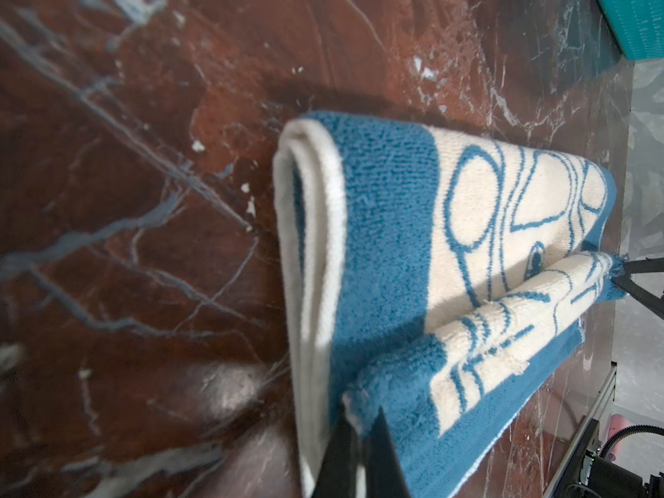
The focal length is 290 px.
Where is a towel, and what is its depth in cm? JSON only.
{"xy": [448, 269], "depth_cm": 12.3}
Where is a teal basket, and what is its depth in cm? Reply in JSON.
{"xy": [659, 29], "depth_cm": 35.2}
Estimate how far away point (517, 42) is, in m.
0.20
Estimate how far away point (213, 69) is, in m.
0.08
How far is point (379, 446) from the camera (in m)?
0.07
